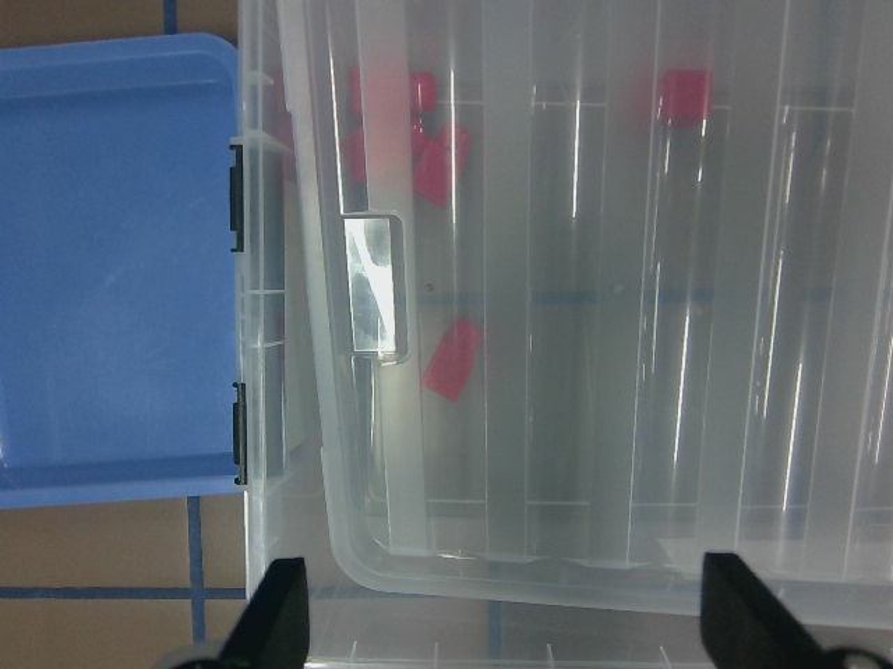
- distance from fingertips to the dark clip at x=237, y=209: 23.0 centimeters
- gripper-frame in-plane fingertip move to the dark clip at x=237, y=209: left 11.7 centimeters / up 10.3 centimeters
